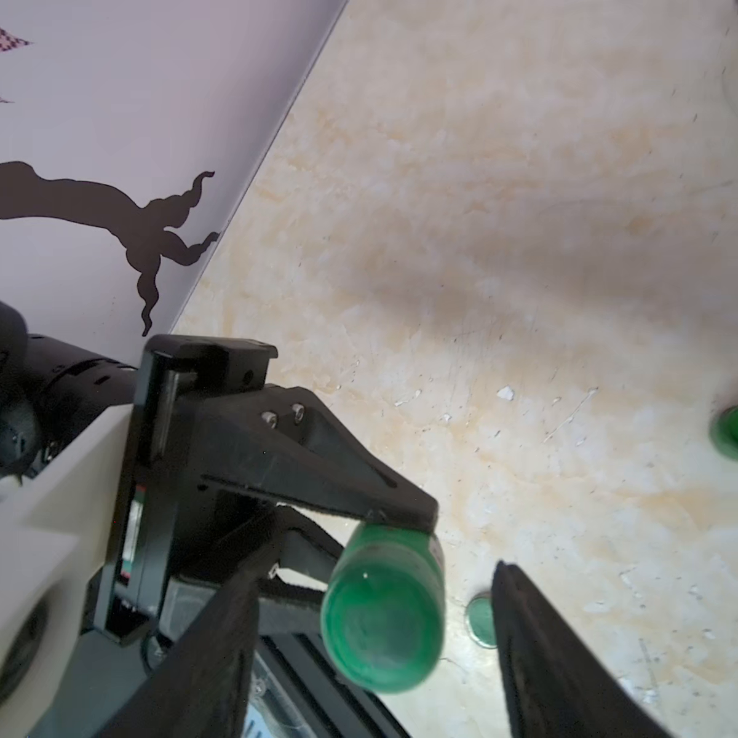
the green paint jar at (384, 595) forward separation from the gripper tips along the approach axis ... 0.6cm
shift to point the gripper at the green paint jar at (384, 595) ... Right 0.2cm, down 0.9cm
